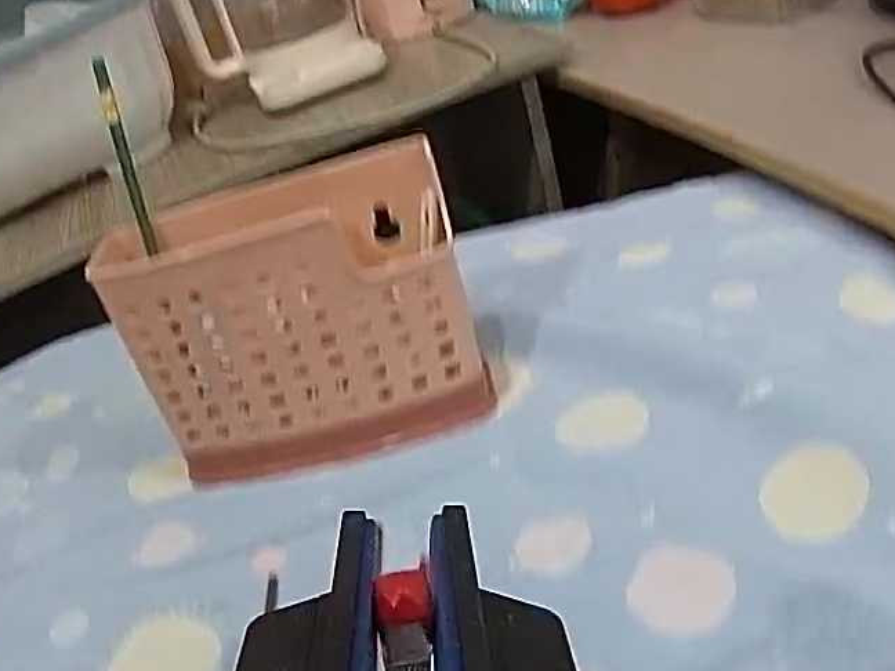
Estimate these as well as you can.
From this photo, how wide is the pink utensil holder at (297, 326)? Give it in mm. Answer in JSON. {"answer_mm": 181}
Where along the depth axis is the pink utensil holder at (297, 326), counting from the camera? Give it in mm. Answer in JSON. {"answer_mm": 433}
